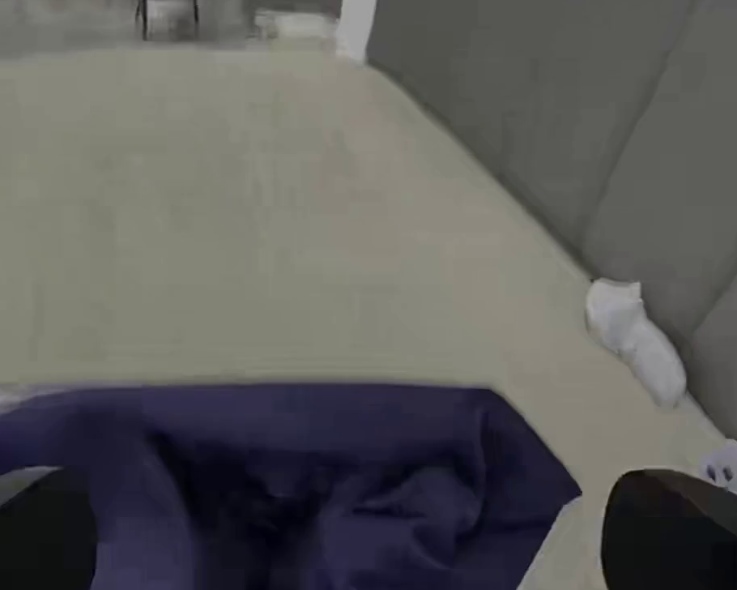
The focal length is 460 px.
### Depth-wise, the surface at 397,89 or the surface at 476,334: which comes first?
A: the surface at 397,89
B: the surface at 476,334
B

### Work out how far the surface at 475,13 is from the camera's viewpoint.
A: 31.8 cm
B: 54.7 cm
B

### Depth ordering question: the surface at 440,275 in front of the surface at 649,450 relative to the camera?
A: Yes
B: No
B

### Estimate the distance that separates the surface at 214,165 and the surface at 397,89.
A: 278.6 cm
B: 149.7 cm
C: 43.2 cm
D: 80.5 cm
C

